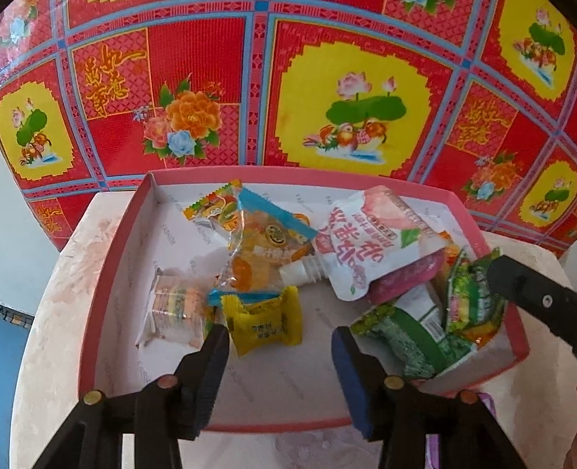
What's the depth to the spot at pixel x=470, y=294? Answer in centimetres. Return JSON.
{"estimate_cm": 12.1}
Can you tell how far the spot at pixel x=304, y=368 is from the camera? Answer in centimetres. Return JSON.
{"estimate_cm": 13.0}
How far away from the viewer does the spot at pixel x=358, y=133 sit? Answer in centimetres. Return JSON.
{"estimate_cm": 18.6}
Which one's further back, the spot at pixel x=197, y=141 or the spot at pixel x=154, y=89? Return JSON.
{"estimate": "spot at pixel x=197, y=141"}
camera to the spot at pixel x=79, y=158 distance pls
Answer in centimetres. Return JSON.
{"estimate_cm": 17.7}
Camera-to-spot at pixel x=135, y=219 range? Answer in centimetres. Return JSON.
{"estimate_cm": 16.2}
